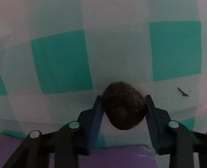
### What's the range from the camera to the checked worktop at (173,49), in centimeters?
Around 8.8cm.

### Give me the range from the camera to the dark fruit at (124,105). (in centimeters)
About 9.8cm from the camera.

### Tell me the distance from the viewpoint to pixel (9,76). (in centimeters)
10.4cm from the camera.

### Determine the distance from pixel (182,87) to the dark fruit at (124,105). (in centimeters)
The distance is about 5.1cm.

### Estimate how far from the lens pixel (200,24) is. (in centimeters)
Close to 7.9cm.

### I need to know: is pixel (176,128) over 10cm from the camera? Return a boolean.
false

